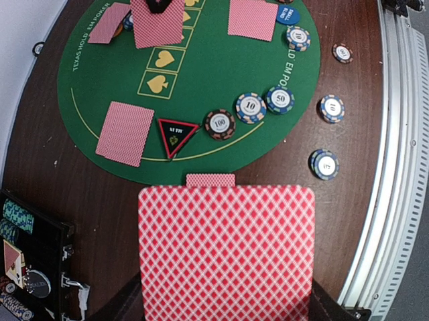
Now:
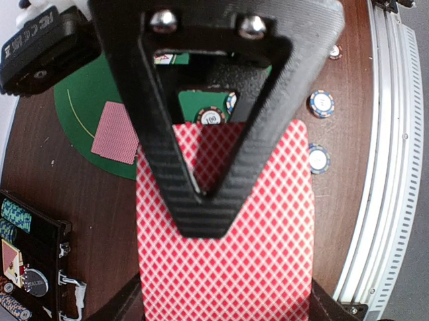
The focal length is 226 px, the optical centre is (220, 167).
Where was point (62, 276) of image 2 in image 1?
[65, 278]
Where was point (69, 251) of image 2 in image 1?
[72, 253]
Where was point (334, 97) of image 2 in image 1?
[344, 102]
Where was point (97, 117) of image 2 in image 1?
[102, 117]
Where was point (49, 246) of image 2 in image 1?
[52, 248]
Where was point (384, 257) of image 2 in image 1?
[389, 262]
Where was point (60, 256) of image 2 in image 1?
[63, 258]
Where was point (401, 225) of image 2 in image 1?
[407, 231]
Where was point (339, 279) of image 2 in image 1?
[344, 284]
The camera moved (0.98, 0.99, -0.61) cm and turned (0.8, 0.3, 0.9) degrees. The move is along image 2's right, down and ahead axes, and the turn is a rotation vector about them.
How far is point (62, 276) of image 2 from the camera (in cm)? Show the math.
In image 1: (65, 278)
Lens distortion: too large to triangulate
Depth: about 29.1 cm
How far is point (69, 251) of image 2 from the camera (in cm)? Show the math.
In image 1: (72, 253)
Lens distortion: too large to triangulate
Depth: about 31.9 cm
